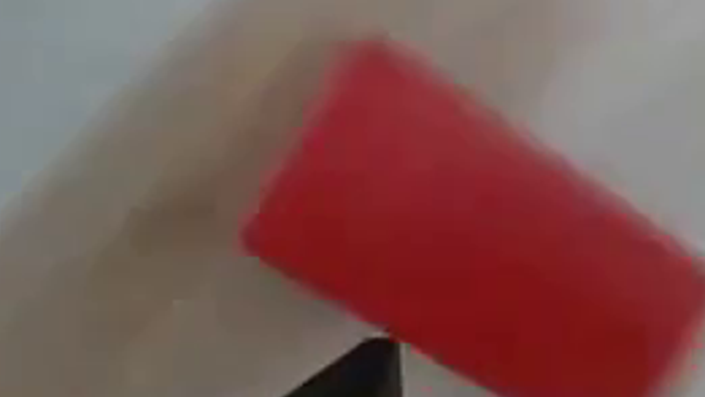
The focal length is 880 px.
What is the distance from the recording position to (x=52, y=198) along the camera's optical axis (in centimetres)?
11.8

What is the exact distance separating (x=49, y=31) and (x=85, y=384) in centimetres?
4.6

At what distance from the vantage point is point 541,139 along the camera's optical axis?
0.124 metres

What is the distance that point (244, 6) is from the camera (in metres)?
0.118

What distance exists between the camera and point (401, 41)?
0.121 m

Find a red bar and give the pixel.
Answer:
[482,247]

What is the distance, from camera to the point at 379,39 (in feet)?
0.394

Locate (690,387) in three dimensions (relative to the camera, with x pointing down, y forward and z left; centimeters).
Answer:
(3.0, 13.2, -5.4)

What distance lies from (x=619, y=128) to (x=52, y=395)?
3.41 inches

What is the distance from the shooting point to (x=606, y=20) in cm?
12.4

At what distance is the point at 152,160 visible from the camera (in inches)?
4.69

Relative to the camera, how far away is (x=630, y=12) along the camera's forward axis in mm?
124

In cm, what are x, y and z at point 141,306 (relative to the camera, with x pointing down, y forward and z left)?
(1.4, 12.1, 2.7)
